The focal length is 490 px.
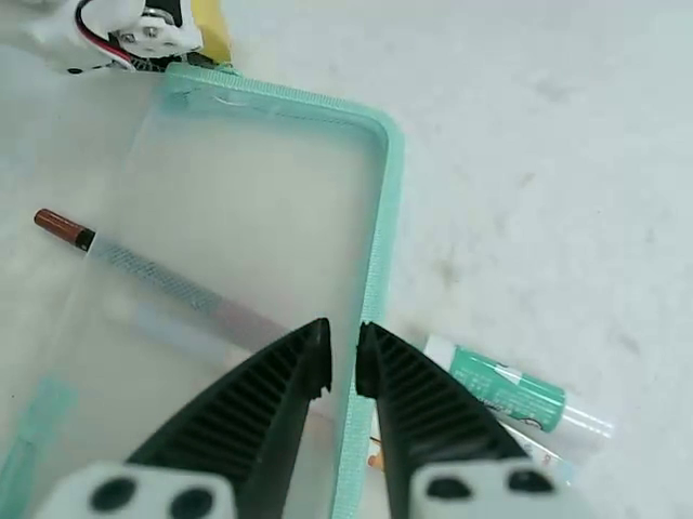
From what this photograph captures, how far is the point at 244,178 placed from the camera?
0.818ft

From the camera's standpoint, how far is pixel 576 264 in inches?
9.35

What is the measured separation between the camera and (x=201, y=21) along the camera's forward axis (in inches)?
8.89

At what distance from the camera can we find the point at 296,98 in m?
0.25

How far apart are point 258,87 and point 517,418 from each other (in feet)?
0.64

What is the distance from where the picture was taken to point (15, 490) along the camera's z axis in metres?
0.20

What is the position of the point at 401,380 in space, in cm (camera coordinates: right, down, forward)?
(1.0, 2.7, 10.8)

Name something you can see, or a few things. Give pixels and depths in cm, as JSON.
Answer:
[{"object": "pen", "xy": [162, 275], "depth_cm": 23.0}, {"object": "green tube", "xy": [494, 382], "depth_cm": 20.0}]

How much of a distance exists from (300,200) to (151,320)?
0.295 ft

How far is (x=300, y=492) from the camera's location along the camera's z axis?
0.655 feet

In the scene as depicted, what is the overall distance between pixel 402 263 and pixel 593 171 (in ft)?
0.38

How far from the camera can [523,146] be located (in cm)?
25.9

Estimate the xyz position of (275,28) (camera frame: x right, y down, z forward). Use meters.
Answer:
(-0.047, -0.134, 0.283)

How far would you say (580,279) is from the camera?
0.23 metres

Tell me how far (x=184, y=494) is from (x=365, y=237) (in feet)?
0.58
